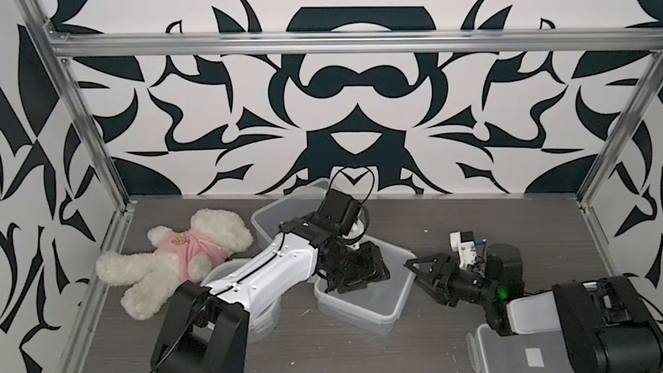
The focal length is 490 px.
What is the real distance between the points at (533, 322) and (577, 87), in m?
0.591
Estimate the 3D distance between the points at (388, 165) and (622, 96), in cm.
52.7
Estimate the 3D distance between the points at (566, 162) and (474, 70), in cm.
36.7
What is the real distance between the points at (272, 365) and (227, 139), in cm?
53.3
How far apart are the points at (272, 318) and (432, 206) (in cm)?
54.7
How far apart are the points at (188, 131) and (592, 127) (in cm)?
92.5
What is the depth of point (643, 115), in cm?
105.4
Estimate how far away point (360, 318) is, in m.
0.945
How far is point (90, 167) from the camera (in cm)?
114.1
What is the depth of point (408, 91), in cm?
105.7
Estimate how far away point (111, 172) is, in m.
1.175
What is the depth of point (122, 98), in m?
1.048
